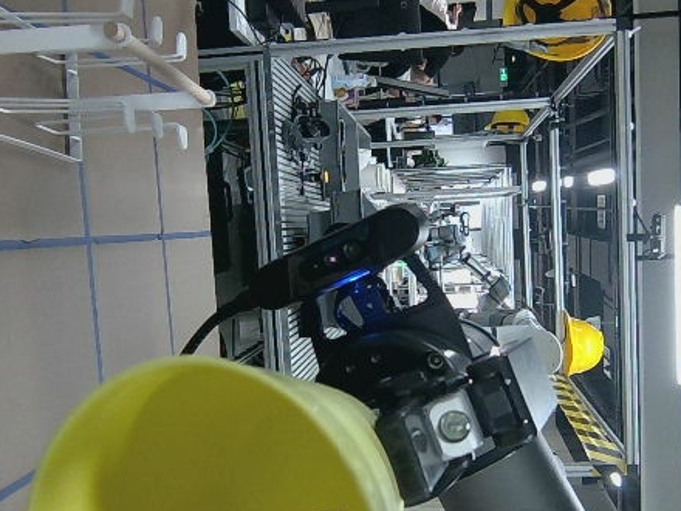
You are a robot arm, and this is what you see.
Camera distance of point (568, 2)? (in m) Roughly is fine. Answer: About 1.88 m.
Camera distance of point (132, 341)? (in m) Roughly is fine. Answer: About 1.01 m.
Camera distance of point (409, 389)? (in m) Roughly is fine. Answer: About 0.25 m.
Camera distance of point (104, 421)? (in m) Roughly is fine. Answer: About 0.18 m.
